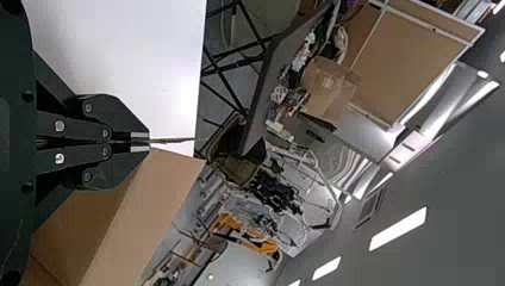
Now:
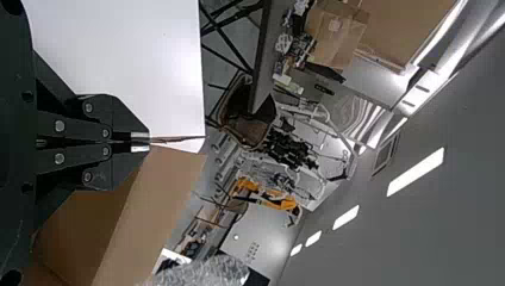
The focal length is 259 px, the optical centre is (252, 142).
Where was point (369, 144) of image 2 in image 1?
[355, 195]
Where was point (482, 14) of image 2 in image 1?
[462, 88]
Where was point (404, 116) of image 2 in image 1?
[390, 171]
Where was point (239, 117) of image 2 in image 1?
[229, 155]
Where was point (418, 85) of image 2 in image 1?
[404, 143]
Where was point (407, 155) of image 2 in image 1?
[391, 210]
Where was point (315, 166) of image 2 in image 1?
[299, 211]
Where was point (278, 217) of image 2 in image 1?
[257, 260]
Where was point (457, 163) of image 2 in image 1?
[439, 225]
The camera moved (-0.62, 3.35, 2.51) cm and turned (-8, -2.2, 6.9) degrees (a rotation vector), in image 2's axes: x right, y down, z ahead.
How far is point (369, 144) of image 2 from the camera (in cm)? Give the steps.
In image 1: (355, 195)
Lens distortion: small
Without the rotation = (355, 195) rotated by (8, 2.2, -6.9) degrees = (369, 146)
Disparity in y = 146 − 144 = 2 px, too small to triangulate
Estimated depth ≈ 492.0 cm
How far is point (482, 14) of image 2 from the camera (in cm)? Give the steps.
In image 1: (462, 88)
Lens distortion: small
Without the rotation = (462, 88) rotated by (8, 2.2, -6.9) degrees = (479, 18)
Disparity in y = 18 − 14 = 4 px, too small to triangulate
Estimated depth ≈ 279.4 cm
